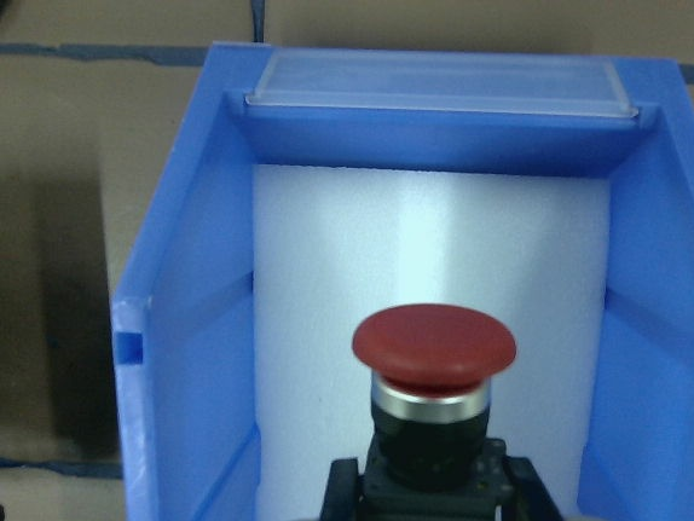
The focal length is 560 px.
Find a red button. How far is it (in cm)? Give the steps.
Pixel: (439, 349)
Edges: (353, 344), (514, 355)
Span in the image = √((514 - 353)² + (355 - 344)²) = 161 px
Actual span ≈ 4.2 cm
Distance from the camera = focal length × actual span / span in the image = 560 × 4.2 / 161 = 14.6 cm
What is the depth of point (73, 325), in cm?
32.3
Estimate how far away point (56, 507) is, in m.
0.347
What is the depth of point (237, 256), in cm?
25.3
